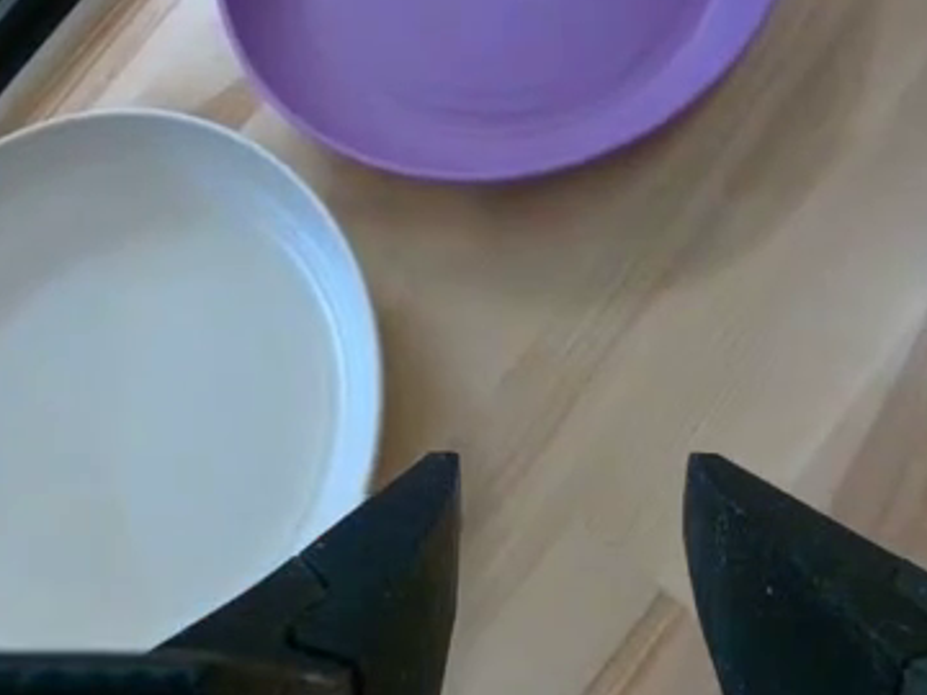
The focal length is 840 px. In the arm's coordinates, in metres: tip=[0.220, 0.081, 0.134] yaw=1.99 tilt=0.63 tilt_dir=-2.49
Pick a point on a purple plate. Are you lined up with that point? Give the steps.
Purple plate: at (487, 19)
Where the gripper would land if it went straight down: (627, 538)
Gap right in the image: about -0.040 m
Gap up in the image: about 0.175 m
Image right, in the arm's axes = (cos(yaw), sin(yaw)) = (cos(1.99), sin(1.99)) = (-0.407, 0.913)
Image up, in the arm's axes = (-sin(yaw), cos(yaw)) = (-0.913, -0.407)
Move = gap right * image right + gap up * image up = -0.040 * (-0.407, 0.913) + 0.175 * (-0.913, -0.407) = (-0.143, -0.108) m
Target = tip + move = (0.220, 0.081) + (-0.143, -0.108) = (0.077, -0.027) m
Distance to move = sqrt((-0.143)^2 + (-0.108)^2) = 0.179 m
Lined up (within 0.02 m)? 0.179 >= 0.02, so no
